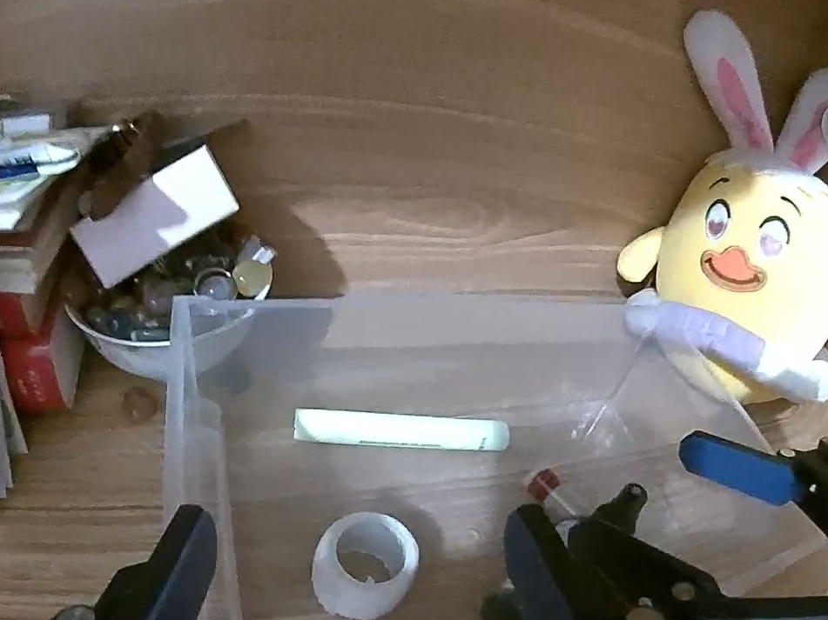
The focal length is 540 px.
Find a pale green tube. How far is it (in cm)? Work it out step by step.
Pixel: (402, 431)
Edges: (294, 424), (508, 438)
Apparent span = sqrt((508 - 294)**2 + (438 - 424)**2) = 214 px
Physical span ~ 10.8 cm
Depth = focal length * physical span / apparent span = 540 * 10.8 / 214 = 27.3 cm
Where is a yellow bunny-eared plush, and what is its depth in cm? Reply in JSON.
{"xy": [764, 277], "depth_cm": 26.3}
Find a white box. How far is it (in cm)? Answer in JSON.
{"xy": [159, 215], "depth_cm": 21.6}
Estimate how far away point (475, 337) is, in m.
0.252
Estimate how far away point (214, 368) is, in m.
0.230
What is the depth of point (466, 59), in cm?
26.5
